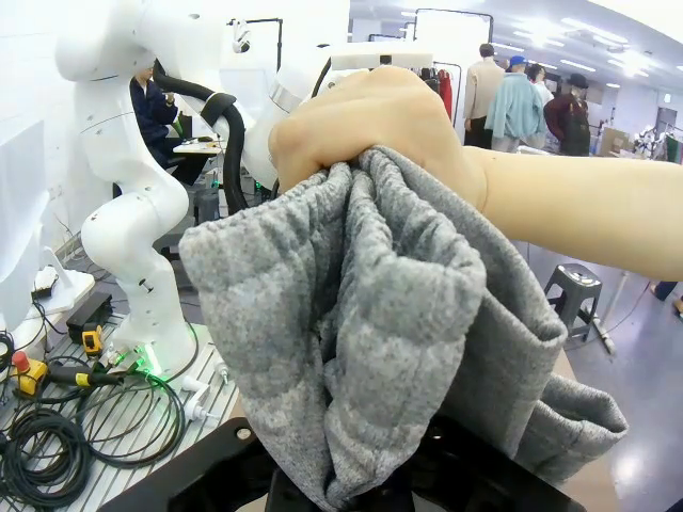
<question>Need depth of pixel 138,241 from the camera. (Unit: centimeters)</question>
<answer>62.9 centimeters or so.</answer>
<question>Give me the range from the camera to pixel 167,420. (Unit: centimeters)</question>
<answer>It's 65.4 centimeters away.</answer>
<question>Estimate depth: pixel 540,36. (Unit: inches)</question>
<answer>Maybe 166.2 inches.</answer>
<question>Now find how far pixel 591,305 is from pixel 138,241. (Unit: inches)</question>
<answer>Around 92.6 inches, point to point.</answer>
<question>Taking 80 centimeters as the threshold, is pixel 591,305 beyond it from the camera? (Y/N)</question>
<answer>Y.</answer>
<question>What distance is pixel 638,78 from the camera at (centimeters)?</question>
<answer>405.7 centimeters.</answer>
